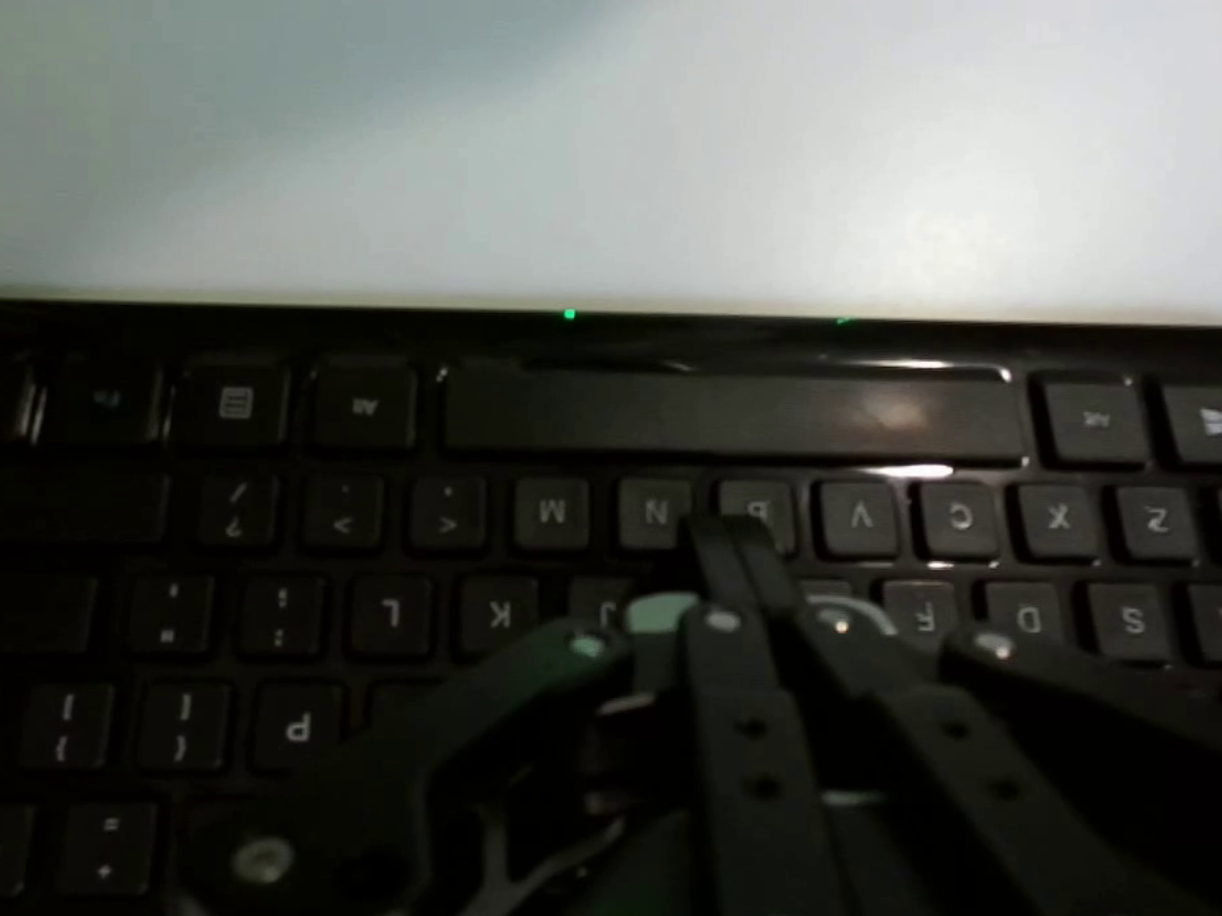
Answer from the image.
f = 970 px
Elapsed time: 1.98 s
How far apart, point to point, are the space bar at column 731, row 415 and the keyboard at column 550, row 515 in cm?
4.0 centimetres
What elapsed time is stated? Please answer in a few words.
1.98 seconds
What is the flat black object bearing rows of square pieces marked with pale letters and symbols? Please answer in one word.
Keyboard
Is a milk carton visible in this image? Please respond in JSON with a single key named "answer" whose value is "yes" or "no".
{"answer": "no"}
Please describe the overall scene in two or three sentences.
A black keyboard, appearing upside down from the camera's viewpoint, lies on a pale surface. A dark mechanical gripper with jointed fingers extends from the bottom of the view over the keys. The lighting is dim over the keys, while the pale surface at the top is brighter.
